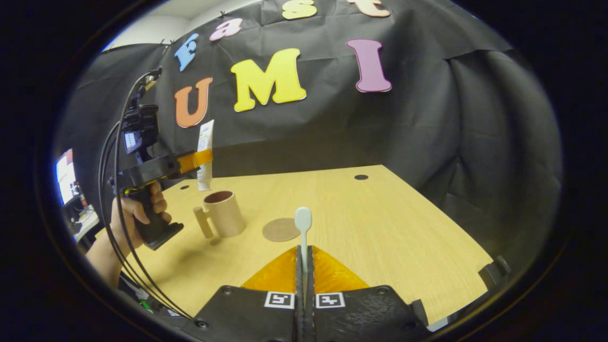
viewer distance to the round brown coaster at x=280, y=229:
33.5 cm.
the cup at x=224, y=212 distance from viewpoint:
29.7 cm.
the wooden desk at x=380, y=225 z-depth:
29.9 cm.
